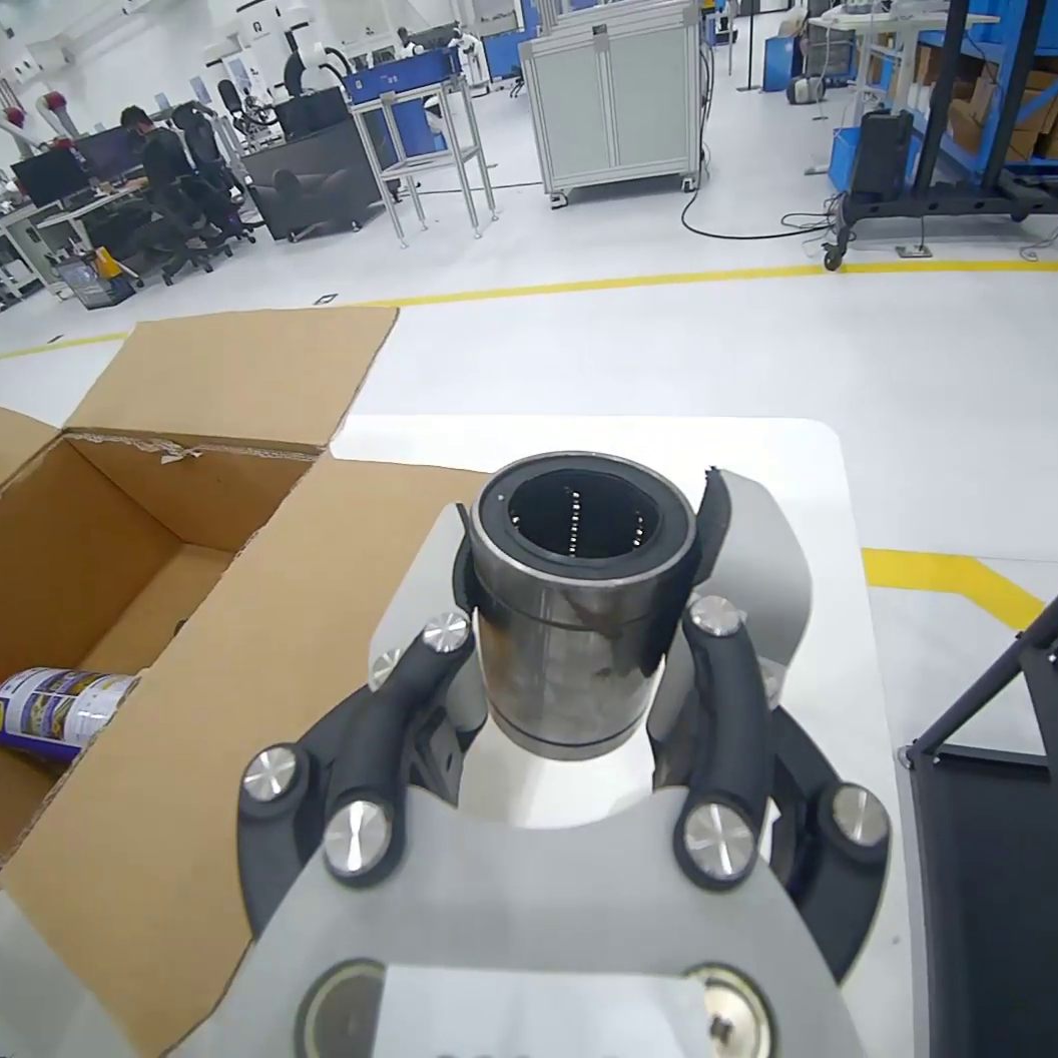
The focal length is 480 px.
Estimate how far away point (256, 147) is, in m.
3.402
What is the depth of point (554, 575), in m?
0.091
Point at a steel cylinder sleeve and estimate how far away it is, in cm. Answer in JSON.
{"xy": [618, 589], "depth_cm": 9.0}
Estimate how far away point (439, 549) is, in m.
0.106
